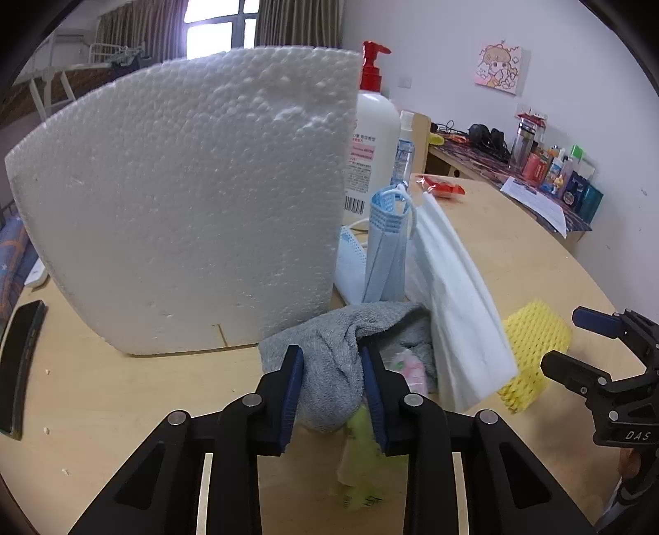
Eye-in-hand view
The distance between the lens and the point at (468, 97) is 0.977 m.
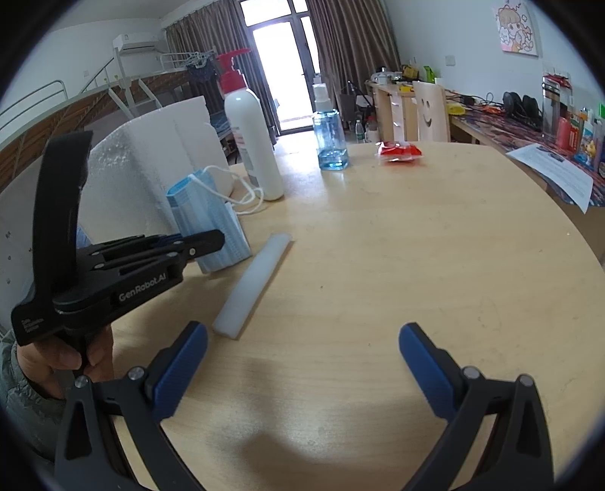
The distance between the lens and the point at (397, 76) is 1.743 m.
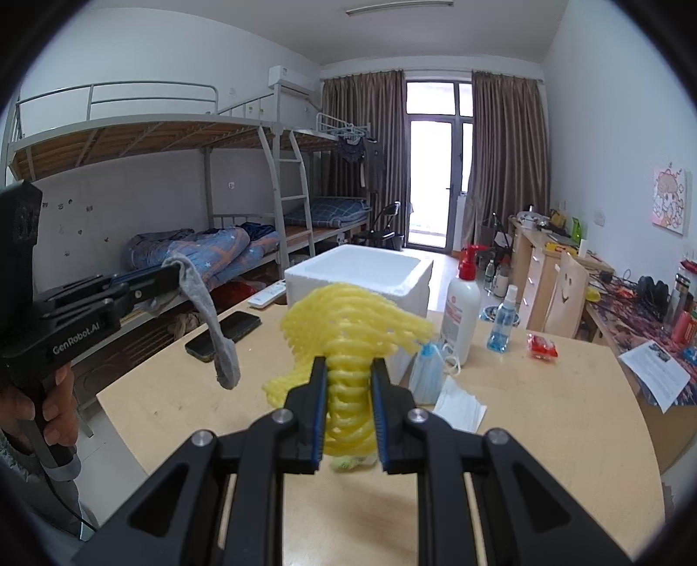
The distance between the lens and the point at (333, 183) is 3.906 m.
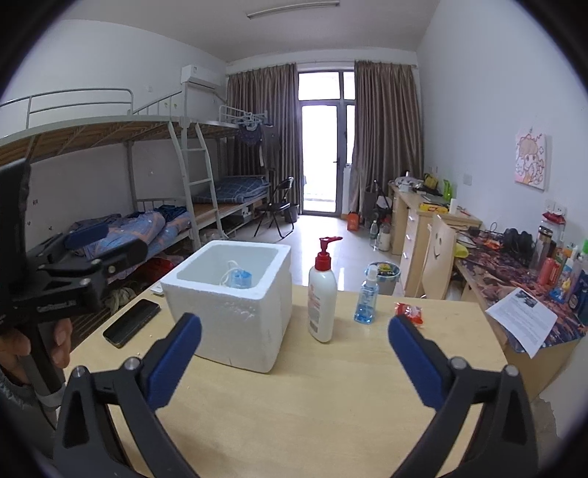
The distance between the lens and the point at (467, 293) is 0.624 m.
